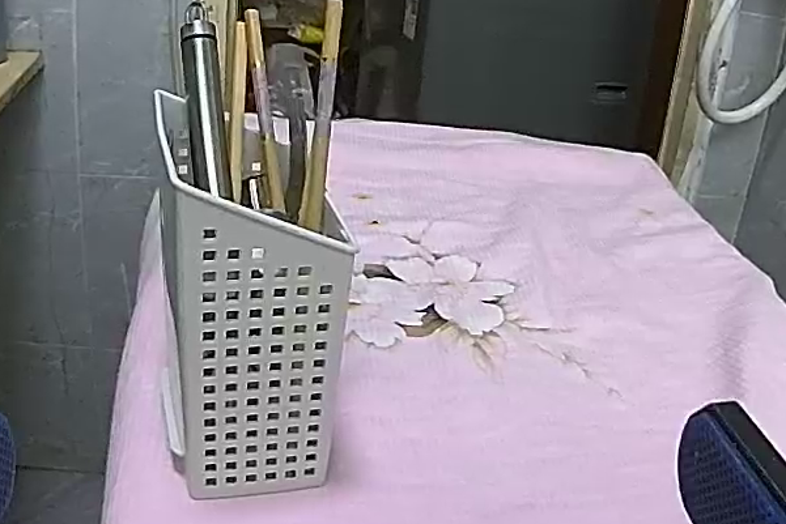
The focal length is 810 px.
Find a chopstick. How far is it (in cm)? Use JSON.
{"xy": [268, 156], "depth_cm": 39.9}
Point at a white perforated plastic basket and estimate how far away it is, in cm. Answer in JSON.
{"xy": [262, 292], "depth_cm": 32.1}
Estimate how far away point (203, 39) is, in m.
0.389
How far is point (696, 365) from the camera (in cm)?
49.1
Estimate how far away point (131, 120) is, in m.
1.063
